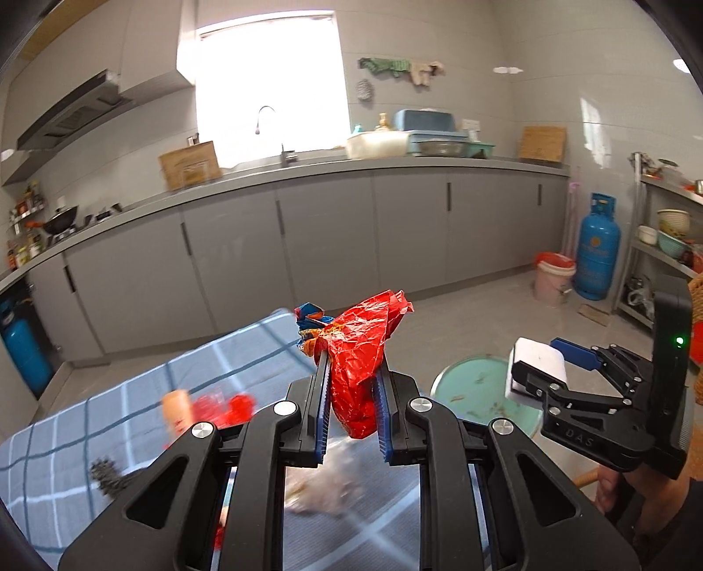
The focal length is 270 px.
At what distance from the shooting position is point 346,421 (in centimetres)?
9.9

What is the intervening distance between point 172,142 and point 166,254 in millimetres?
819

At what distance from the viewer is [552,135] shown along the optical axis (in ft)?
4.534

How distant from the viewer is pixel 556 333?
1048mm

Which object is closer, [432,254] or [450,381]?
[450,381]

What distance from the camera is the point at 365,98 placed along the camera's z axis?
141.7cm

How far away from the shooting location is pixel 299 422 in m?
0.074

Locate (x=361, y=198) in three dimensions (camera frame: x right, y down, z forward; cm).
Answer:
(5.8, -39.7, 115.0)

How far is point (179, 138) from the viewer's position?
4.057ft

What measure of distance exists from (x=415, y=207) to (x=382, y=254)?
0.284 m

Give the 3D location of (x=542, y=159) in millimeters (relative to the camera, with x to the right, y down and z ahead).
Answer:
(1497, -998, 1518)

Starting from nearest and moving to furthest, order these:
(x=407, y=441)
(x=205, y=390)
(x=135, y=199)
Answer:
(x=407, y=441) < (x=205, y=390) < (x=135, y=199)

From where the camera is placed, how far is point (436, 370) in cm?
101.0

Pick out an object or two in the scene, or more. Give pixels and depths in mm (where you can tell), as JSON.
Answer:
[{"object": "metal shelf", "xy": [661, 256]}, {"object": "pink bucket", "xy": [554, 281], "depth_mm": 1175}, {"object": "blue gas cylinder", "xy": [596, 255]}, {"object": "crumpled red snack wrapper", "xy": [360, 352], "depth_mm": 108}]

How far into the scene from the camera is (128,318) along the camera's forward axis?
1054 millimetres

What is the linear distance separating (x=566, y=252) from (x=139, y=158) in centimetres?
304.4

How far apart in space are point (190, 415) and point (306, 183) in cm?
101.6

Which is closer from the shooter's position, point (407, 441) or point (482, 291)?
point (407, 441)
